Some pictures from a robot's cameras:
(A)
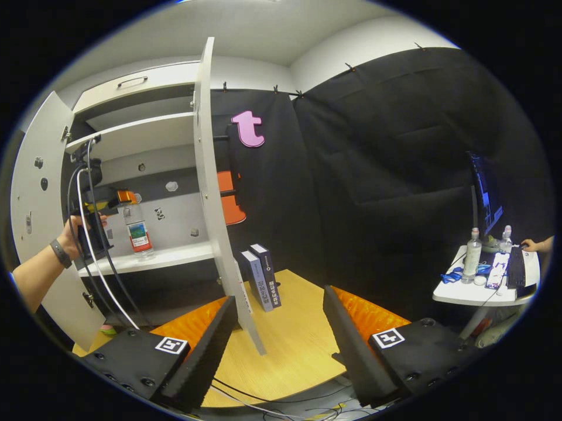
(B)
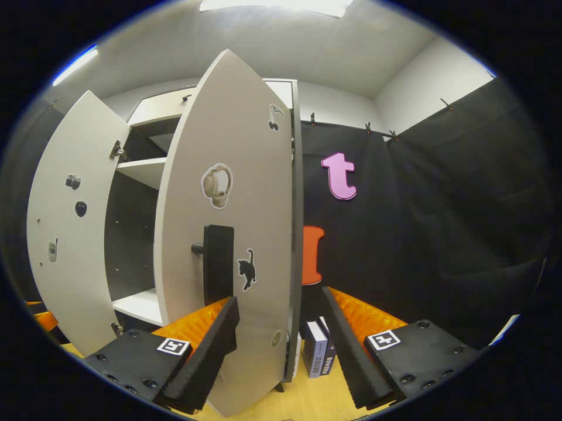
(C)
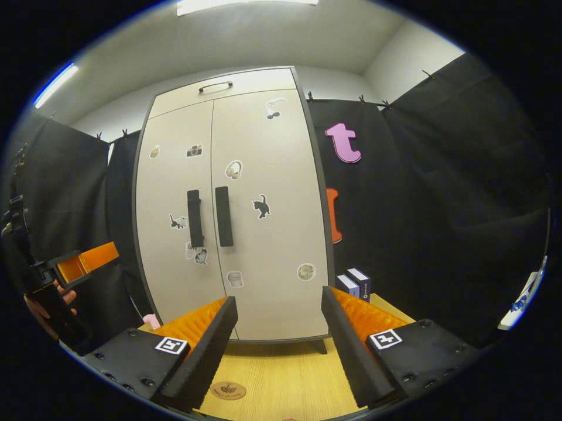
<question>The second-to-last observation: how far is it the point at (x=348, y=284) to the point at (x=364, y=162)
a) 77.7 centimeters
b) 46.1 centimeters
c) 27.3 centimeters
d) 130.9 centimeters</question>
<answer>a) 77.7 centimeters</answer>
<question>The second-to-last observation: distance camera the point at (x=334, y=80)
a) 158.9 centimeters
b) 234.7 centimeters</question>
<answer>a) 158.9 centimeters</answer>
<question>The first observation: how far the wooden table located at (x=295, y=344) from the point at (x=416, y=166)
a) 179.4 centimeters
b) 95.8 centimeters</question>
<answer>b) 95.8 centimeters</answer>
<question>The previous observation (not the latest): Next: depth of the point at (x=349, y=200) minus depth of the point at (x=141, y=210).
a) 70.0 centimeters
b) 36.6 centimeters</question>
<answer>b) 36.6 centimeters</answer>
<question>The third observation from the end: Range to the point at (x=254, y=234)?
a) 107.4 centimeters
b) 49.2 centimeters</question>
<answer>a) 107.4 centimeters</answer>
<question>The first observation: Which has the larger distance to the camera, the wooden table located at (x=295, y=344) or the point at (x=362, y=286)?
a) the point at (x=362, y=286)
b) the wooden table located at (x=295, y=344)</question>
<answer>a) the point at (x=362, y=286)</answer>
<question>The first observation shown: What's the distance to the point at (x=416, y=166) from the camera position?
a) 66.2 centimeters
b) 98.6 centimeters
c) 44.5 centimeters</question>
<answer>a) 66.2 centimeters</answer>
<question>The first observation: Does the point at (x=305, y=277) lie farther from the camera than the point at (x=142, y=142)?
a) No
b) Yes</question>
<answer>b) Yes</answer>
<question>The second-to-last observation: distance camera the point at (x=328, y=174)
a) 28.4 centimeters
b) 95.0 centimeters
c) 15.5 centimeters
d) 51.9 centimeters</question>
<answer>b) 95.0 centimeters</answer>
